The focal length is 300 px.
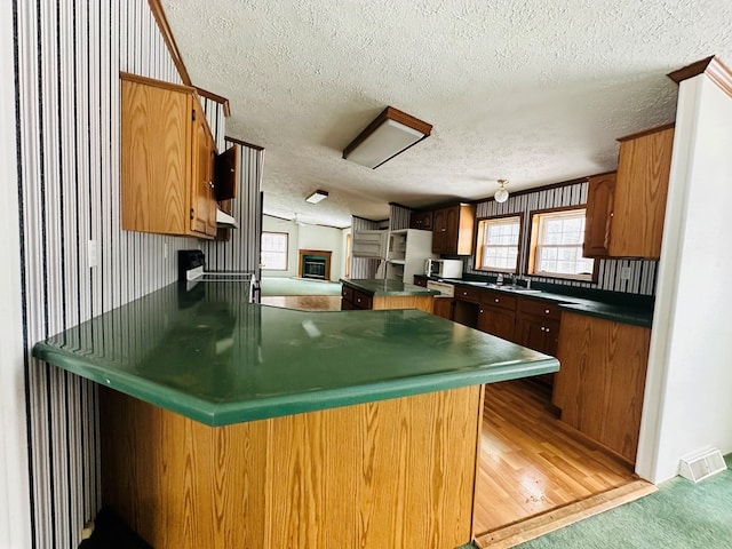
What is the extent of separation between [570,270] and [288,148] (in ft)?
11.9

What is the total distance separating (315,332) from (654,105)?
2.50m

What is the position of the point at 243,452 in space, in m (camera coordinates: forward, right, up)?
(0.84, -0.35, -0.50)

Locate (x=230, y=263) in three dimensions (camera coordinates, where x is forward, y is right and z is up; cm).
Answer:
(384, -175, 14)

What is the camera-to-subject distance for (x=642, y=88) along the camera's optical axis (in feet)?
5.62

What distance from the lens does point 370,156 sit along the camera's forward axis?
3047 mm

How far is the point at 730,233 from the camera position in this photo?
1.83 m

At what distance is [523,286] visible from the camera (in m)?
3.88

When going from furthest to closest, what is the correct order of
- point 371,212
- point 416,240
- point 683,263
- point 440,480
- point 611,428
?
point 371,212 > point 416,240 > point 611,428 > point 683,263 > point 440,480

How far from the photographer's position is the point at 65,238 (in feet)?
2.95

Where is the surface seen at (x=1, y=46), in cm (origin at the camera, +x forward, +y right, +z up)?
(66, -81, 51)

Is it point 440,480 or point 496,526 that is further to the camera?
point 496,526

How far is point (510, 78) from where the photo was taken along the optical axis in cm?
174

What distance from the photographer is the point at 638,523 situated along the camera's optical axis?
1445 mm

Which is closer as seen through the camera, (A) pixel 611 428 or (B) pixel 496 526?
(B) pixel 496 526

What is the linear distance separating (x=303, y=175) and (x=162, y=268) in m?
3.07

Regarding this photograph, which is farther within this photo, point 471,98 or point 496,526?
point 471,98

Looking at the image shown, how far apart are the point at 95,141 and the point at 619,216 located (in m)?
2.80

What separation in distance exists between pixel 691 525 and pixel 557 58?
241cm

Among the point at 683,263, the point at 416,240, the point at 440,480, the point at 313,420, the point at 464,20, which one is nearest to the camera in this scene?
the point at 313,420

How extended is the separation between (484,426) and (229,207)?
323 centimetres

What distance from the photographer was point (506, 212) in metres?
4.35

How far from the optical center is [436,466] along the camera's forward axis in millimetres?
1076
